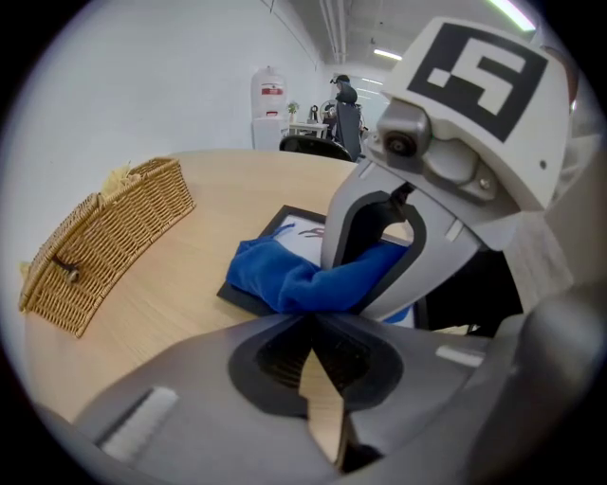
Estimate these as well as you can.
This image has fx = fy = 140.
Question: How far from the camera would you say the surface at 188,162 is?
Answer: 15.2 inches.

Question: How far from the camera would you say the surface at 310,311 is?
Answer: 3.3 inches.

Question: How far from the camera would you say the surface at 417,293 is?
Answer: 3.4 inches.

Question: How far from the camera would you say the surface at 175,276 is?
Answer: 5.1 inches.

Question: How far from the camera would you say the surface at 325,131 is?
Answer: 63.9 inches.

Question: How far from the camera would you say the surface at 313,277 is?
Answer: 3.8 inches.

